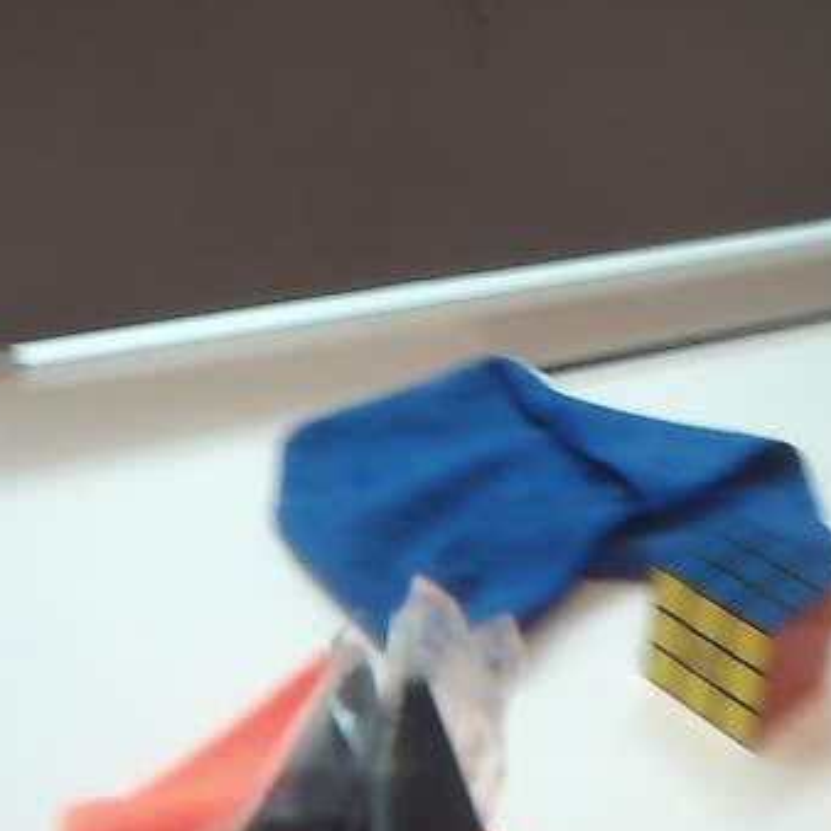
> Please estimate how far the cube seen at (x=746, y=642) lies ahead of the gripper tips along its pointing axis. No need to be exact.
Roughly 10 inches.
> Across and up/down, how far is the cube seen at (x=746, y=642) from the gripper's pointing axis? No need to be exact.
4 inches to the right / 10 inches down.
